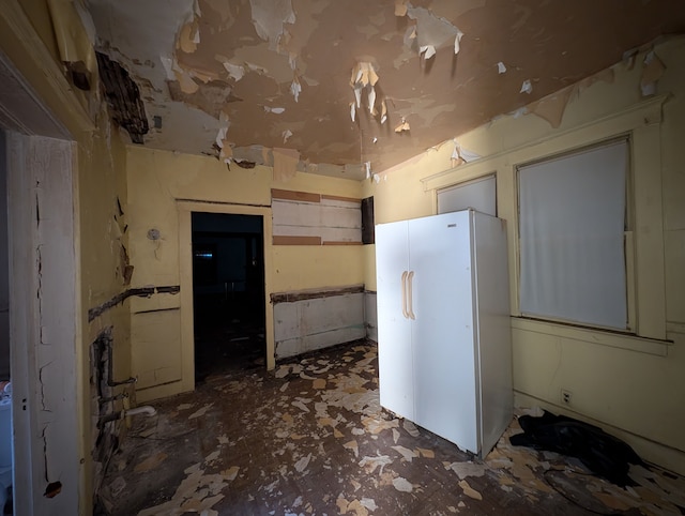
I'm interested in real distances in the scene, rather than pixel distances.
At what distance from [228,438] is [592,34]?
3.70 metres

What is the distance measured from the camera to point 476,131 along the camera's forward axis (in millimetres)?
2479

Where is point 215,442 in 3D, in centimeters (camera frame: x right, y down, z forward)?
(-101, 148, 199)

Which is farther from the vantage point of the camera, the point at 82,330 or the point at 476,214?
the point at 476,214

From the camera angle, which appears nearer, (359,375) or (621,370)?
(621,370)

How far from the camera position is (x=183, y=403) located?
2533 millimetres

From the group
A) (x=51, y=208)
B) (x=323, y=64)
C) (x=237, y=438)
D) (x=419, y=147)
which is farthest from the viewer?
(x=419, y=147)

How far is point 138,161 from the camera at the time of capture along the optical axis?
8.45ft

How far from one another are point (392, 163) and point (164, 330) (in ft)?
11.1

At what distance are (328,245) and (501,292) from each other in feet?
7.83

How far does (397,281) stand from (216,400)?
2.23 meters

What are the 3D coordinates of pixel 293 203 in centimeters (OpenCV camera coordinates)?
(-69, -76, 350)

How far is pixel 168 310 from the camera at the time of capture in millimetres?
2684

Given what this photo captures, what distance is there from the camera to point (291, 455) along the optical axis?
1830mm

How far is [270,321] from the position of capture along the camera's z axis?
10.7ft

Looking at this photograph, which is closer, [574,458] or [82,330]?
[82,330]

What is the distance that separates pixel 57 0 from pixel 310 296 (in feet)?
10.3

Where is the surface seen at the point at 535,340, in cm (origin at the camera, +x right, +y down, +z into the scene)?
(165, 71, 212)

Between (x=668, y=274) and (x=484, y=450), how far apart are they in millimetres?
1626

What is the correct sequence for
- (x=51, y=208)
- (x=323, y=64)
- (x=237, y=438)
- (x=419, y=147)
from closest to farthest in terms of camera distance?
(x=51, y=208) → (x=323, y=64) → (x=237, y=438) → (x=419, y=147)

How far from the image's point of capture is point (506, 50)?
5.02 feet

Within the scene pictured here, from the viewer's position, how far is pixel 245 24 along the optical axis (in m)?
1.30

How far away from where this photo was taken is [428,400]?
1987mm
